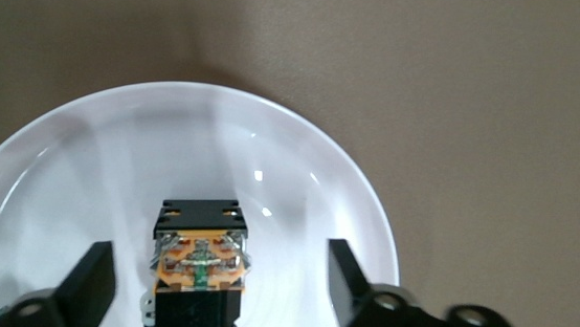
Where in the image do you see a plate, and how far from the camera (in cm)?
(67, 138), 15.6 cm

